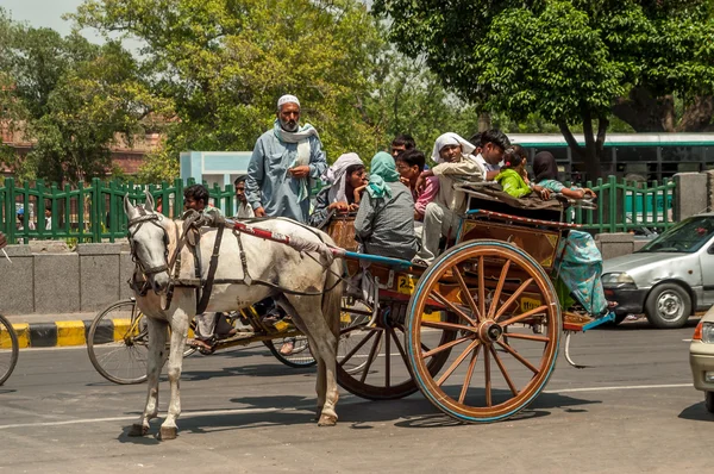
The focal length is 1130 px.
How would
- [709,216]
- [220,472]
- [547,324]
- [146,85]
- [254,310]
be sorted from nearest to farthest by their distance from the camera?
1. [220,472]
2. [547,324]
3. [254,310]
4. [709,216]
5. [146,85]

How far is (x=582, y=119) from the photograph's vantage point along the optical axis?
3134cm

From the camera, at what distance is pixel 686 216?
66.5 feet

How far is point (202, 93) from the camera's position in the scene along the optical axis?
45531 millimetres

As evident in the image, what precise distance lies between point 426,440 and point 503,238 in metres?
1.66

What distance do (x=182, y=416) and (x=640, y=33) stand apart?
23.5 metres

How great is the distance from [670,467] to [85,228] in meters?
11.6

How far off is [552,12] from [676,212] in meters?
9.84

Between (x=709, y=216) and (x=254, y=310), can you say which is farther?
(x=709, y=216)

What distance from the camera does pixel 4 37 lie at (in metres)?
56.1

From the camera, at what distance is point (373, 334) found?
31.1 ft

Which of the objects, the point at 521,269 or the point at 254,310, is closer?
the point at 521,269

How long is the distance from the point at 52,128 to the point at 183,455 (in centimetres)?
4951

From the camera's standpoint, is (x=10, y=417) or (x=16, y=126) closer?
(x=10, y=417)

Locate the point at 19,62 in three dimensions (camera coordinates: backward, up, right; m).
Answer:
(-57.12, 8.78, -16.99)

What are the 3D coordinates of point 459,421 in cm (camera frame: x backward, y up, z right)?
(-794, -129, 72)

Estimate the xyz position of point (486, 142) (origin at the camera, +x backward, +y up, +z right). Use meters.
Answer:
(-9.05, 0.75, 1.03)

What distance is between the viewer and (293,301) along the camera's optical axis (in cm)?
806

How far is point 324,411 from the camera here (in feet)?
26.2

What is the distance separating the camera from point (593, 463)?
264 inches

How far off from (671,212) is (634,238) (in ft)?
3.03

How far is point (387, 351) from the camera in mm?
9008

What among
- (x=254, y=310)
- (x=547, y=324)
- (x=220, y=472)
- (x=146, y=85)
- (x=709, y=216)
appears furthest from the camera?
(x=146, y=85)
